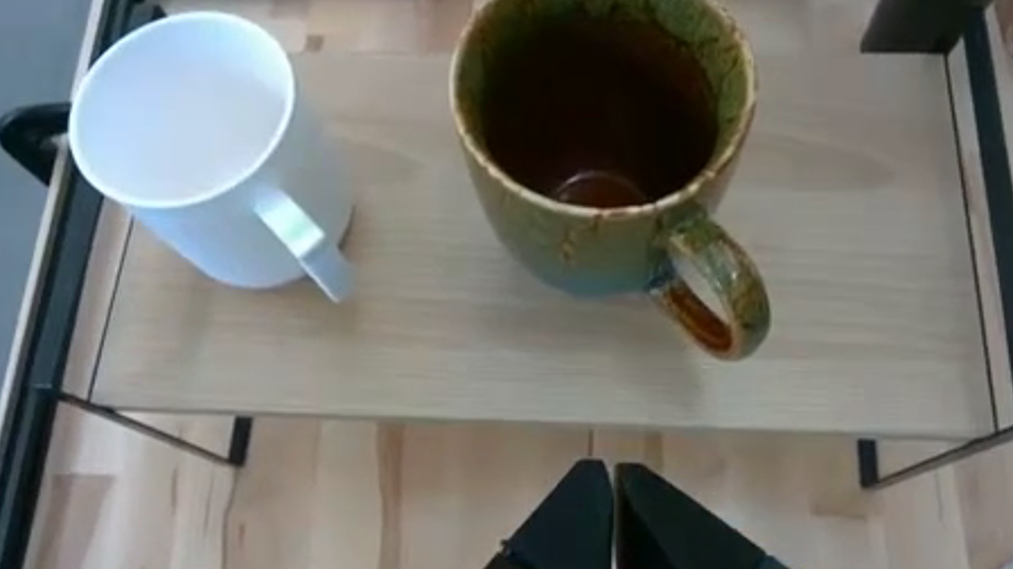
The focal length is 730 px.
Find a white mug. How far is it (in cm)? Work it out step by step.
Position in the image: (190, 120)
Endpoints: (170, 245), (297, 83)
Size in pixels = sqrt((297 - 170)**2 + (245 - 83)**2) = 206 px
Real size ~ 8.1 cm
Distance from the camera = focal length * real size / size in pixels = 730 * 8.1 / 206 = 28.7 cm
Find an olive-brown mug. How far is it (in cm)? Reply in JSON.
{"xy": [596, 120], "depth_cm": 31.1}
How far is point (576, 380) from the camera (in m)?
0.341
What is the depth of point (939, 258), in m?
0.334
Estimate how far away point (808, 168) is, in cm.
35.3
